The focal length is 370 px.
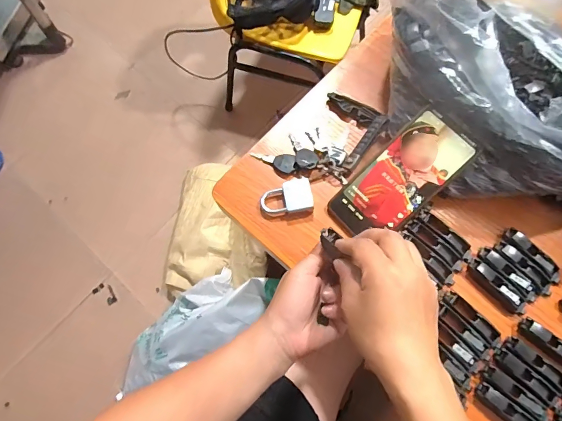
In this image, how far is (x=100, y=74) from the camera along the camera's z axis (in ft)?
4.244

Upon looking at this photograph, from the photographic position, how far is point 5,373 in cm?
98.1

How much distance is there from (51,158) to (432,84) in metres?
1.192

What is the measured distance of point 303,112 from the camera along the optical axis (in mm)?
493

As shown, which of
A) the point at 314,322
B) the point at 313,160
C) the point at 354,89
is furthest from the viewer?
the point at 354,89

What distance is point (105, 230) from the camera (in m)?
1.111

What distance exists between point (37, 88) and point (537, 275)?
1.493 meters

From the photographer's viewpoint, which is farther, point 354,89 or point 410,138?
point 354,89

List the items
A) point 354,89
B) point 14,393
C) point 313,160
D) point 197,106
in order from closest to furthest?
point 313,160, point 354,89, point 14,393, point 197,106

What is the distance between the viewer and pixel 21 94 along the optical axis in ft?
4.134

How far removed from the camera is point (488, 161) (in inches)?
15.99

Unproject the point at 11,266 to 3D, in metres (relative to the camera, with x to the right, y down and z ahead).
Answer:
(-0.763, 0.159, 1.052)

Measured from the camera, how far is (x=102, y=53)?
50.64 inches

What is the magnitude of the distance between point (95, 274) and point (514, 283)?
3.319 feet

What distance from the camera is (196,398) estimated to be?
321mm

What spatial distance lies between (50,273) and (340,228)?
0.978 meters

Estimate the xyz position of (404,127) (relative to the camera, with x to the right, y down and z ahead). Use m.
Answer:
(0.142, -0.095, 0.427)

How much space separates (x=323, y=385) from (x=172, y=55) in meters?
1.074

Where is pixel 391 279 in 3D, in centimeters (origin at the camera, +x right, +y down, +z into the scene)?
(8.0, 5.0, 26.9)

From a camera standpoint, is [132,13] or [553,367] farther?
[132,13]

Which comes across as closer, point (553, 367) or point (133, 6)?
point (553, 367)

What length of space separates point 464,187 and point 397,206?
78 mm

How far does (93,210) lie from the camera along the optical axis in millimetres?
1139
